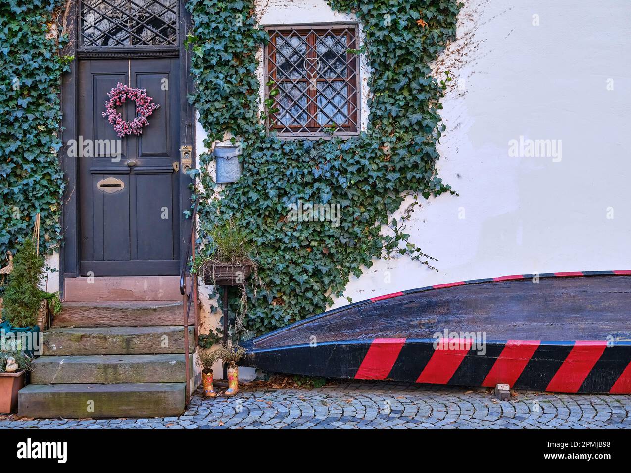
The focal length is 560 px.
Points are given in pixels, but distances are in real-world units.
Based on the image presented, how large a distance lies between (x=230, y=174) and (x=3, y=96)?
217cm

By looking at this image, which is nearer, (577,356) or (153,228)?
(577,356)

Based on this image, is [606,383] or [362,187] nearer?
[606,383]

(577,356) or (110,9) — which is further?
(110,9)

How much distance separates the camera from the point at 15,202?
5.18 meters

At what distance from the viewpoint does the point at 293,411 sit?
14.1 feet

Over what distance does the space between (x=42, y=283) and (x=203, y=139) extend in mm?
2022

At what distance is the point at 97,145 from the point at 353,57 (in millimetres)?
2585

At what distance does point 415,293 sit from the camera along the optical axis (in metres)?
5.10

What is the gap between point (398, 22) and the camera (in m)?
5.07

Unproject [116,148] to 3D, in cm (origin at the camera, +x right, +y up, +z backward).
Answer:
(-192, 85, -538)

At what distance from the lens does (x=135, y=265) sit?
5378 mm

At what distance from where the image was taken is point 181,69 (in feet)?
17.1

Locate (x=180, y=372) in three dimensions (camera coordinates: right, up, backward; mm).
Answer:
(-1073, -1083, -4458)

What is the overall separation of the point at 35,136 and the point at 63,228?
890 mm

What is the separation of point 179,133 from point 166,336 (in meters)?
1.90

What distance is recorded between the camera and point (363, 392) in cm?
481

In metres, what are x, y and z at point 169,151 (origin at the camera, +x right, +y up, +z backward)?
(-1.40, 0.82, -5.36)

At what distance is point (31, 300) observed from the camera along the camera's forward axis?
4.66 metres

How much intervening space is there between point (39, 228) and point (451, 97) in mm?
4018

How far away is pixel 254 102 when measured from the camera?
17.0 feet
